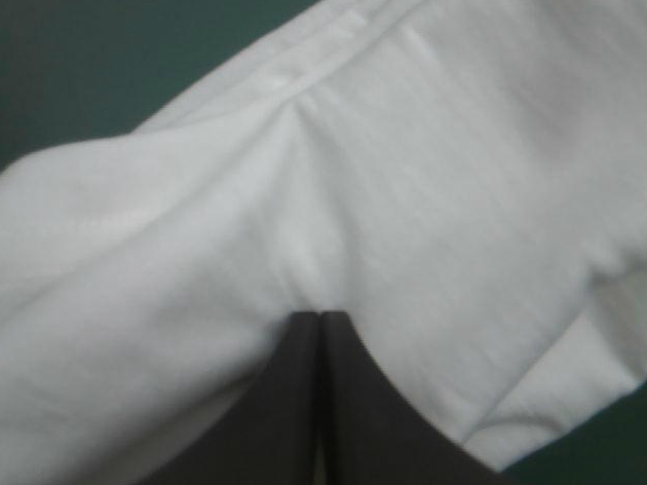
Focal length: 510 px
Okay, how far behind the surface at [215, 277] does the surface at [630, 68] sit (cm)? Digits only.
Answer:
3.5
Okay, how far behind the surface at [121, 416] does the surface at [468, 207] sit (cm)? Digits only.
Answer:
2.4
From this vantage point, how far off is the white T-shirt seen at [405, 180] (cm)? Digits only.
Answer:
13.1
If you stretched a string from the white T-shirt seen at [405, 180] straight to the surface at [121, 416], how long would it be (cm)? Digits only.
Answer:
8.6
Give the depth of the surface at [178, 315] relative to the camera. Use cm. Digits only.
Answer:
11.3
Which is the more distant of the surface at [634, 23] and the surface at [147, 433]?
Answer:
surface at [634, 23]
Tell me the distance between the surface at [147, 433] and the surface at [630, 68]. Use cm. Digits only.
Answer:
16.4
